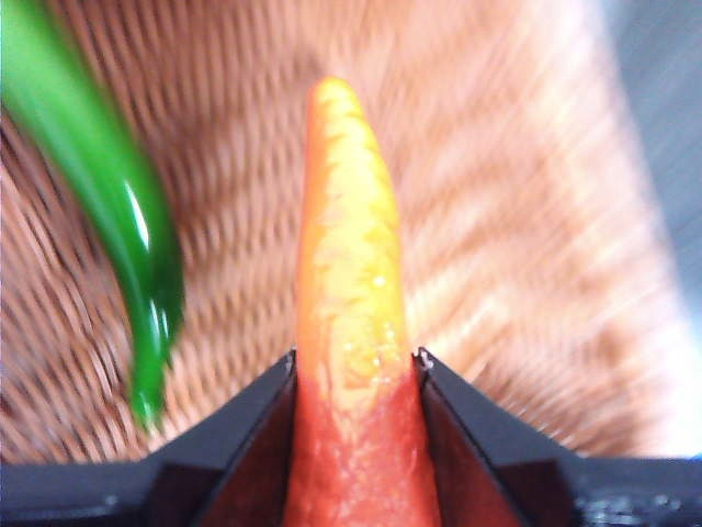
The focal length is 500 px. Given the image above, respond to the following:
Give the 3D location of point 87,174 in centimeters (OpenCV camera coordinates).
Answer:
(-8.2, -2.7, 15.1)

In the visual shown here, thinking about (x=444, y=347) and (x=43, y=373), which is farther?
(x=444, y=347)

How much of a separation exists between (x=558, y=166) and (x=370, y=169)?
0.107m

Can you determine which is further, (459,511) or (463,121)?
(463,121)

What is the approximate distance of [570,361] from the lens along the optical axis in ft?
0.708

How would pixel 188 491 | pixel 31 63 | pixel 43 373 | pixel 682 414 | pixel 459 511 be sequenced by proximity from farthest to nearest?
pixel 682 414 → pixel 43 373 → pixel 31 63 → pixel 459 511 → pixel 188 491

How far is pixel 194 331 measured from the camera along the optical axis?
7.35 inches

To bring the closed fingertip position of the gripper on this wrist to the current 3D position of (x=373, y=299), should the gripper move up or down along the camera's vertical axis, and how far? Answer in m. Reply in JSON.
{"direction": "up", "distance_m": 0.019}

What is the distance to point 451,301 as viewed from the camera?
0.203 m

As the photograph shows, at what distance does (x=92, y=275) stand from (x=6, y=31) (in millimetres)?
79

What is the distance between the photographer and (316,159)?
142 mm

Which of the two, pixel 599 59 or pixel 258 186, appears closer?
pixel 258 186

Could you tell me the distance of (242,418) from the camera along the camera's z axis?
0.095 meters

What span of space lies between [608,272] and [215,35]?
0.184m

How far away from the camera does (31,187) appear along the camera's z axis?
16.9 cm

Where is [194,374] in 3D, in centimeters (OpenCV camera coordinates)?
(-6.2, 4.2, 18.8)

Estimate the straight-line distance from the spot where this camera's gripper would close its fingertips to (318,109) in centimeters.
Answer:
7.7

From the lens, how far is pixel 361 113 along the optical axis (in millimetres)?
152

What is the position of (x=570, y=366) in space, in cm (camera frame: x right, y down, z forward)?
(9.1, 4.4, 21.6)

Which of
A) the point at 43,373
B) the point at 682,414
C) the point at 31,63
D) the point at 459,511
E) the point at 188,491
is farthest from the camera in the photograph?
the point at 682,414

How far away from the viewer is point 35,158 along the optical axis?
170mm

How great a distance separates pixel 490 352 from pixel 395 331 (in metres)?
0.105

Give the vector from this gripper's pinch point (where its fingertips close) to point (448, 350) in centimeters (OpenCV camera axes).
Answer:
(3.7, 0.9, 7.2)

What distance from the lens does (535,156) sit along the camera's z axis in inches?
8.09

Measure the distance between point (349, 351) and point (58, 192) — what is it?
0.417 ft

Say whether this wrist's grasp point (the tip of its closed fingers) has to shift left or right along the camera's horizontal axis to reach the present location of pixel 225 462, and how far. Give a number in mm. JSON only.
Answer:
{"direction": "left", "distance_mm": 23}

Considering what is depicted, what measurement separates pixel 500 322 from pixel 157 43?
6.57 inches
